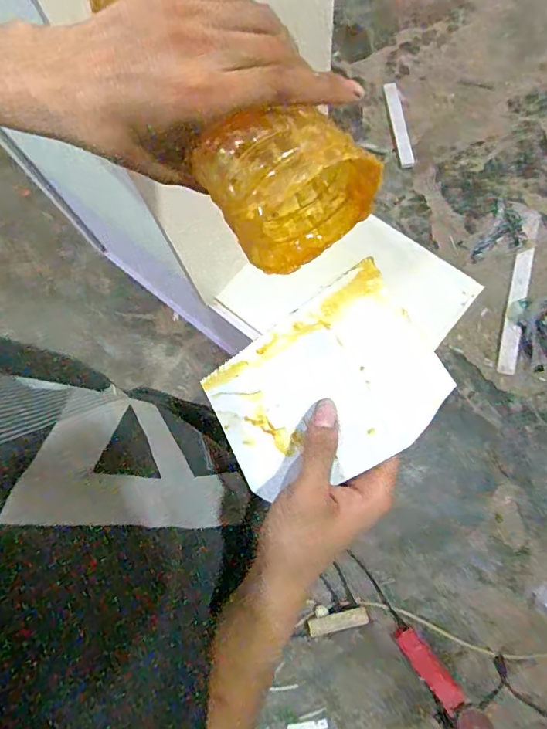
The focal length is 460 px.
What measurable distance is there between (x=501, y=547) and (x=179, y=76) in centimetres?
144.2

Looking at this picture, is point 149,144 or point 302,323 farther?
point 302,323

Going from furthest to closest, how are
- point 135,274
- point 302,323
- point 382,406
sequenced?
point 135,274, point 302,323, point 382,406

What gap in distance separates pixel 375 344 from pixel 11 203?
1671mm

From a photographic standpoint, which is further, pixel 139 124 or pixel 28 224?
pixel 28 224

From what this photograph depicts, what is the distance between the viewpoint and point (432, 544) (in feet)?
4.28

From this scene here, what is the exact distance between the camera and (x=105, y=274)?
5.018 ft

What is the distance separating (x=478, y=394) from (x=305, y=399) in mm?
1258

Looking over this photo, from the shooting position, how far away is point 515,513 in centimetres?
131.6

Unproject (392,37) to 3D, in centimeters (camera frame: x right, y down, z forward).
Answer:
(44.3, -122.1, 171.0)

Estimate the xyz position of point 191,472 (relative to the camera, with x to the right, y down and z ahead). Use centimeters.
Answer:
(-7.2, 9.6, 40.6)

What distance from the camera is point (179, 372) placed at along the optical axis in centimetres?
146.4

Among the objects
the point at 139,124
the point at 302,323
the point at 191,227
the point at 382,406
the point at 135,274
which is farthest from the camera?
the point at 135,274

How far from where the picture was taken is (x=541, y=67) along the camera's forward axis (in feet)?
5.70

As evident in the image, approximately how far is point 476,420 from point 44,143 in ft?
4.79

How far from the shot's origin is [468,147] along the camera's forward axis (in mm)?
1624

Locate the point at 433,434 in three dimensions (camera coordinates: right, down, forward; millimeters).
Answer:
(488, 214, 1401)

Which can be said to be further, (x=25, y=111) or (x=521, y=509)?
(x=521, y=509)

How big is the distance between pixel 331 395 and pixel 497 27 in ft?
7.13

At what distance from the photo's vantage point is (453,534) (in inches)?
51.01

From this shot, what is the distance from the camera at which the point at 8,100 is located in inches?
9.18

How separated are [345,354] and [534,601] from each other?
138.9 centimetres

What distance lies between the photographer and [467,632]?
1182 millimetres
